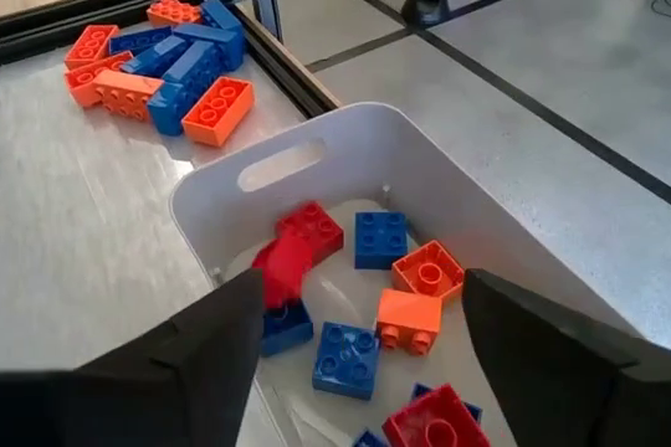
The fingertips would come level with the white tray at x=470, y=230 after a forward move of 102mm.
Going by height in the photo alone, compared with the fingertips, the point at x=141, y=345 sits lower.
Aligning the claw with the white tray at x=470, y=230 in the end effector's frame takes 67mm to the right and 23mm down.
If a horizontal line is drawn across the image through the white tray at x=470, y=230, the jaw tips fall below it.
